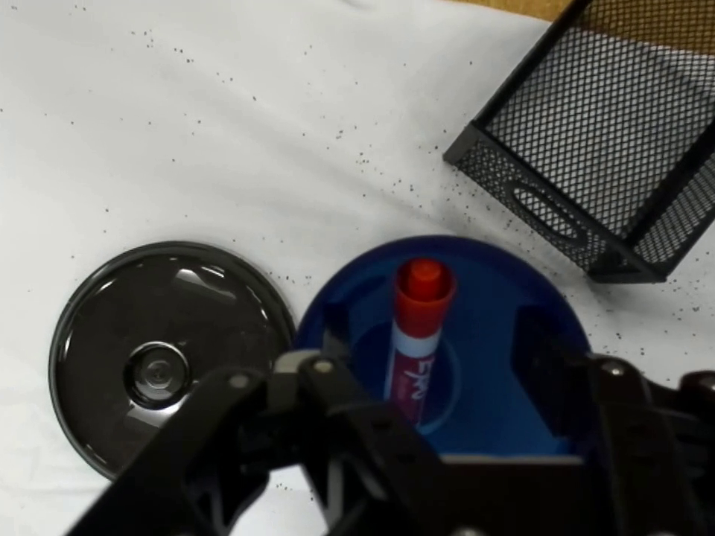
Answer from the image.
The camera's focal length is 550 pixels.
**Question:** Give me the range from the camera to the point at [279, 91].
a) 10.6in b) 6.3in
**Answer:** a

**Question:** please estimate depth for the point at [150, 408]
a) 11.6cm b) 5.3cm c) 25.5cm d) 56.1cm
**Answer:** c

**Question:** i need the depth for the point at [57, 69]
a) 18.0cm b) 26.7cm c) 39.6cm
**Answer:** b

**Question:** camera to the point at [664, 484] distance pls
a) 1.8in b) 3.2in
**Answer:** b

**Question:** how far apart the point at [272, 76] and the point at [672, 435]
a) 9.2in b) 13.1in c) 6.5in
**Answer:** a

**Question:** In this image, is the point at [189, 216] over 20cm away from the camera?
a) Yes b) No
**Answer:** a

